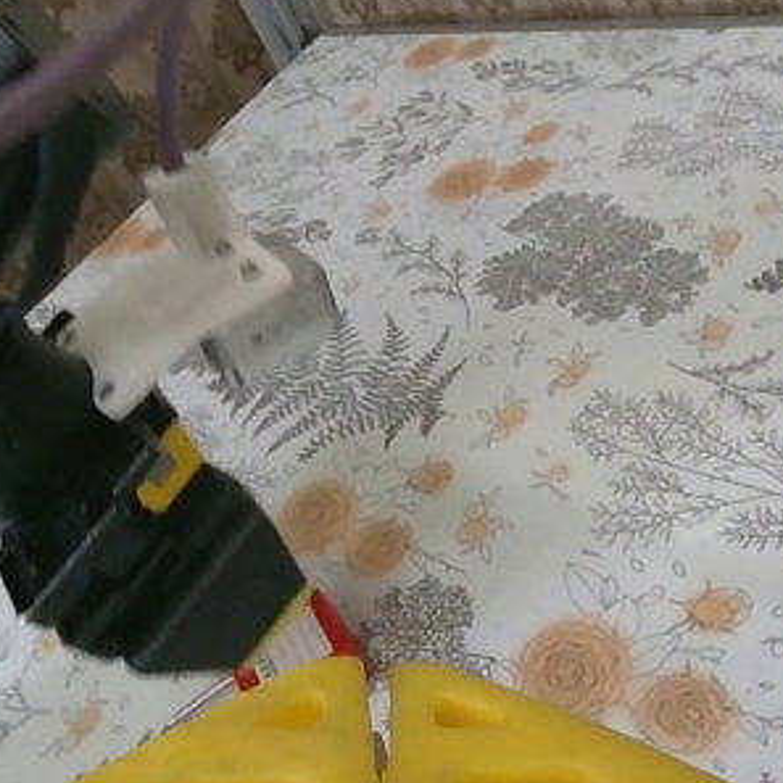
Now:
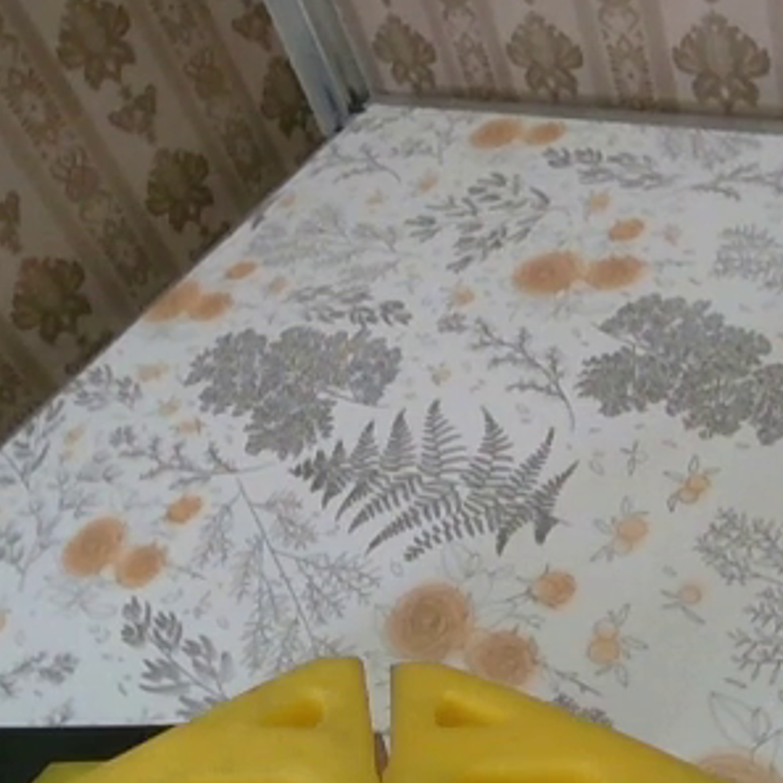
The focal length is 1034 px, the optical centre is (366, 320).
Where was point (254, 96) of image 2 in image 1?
[203, 36]
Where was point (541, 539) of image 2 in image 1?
[426, 431]
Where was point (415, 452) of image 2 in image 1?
[320, 359]
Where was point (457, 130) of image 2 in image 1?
[394, 53]
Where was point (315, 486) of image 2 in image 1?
[226, 399]
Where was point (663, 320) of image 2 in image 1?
[564, 215]
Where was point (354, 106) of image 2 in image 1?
[305, 41]
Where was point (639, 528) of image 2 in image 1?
[518, 414]
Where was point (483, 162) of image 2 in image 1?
[415, 81]
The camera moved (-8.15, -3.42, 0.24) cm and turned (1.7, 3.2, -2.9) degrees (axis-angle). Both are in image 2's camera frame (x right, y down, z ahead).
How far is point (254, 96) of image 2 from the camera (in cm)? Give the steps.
Same point in image 1: (203, 36)
Lens distortion: small
With the camera's turn undone = (203, 36) rotated by (-1.7, -3.2, 2.9) degrees = (159, 57)
Shift in x = 159 - 254 = -95 px
Pixels from centre = 159 - 366 = -207 px
Depth = (focal length · move right - pixels from centre · move ahead) / shift = (1034 · (-8.15) - (-207) · 0.24) / (-95) = (-8427.1 - (-49.68)) / (-95) = -8377.42 / (-95) = 88.2 cm
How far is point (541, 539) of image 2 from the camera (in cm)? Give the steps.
Same point in image 1: (426, 431)
Lens distortion: small
With the camera's turn undone = (426, 431) rotated by (-1.7, -3.2, 2.9) degrees = (362, 463)
Shift in x = 362 - 541 = -179 px
Pixels from centre = 362 - 366 = -4 px
Depth = (focal length · move right - pixels from centre · move ahead) / shift = (1034 · (-8.15) - (-4) · 0.24) / (-179) = (-8427.1 - (-0.96)) / (-179) = -8426.14 / (-179) = 47.1 cm
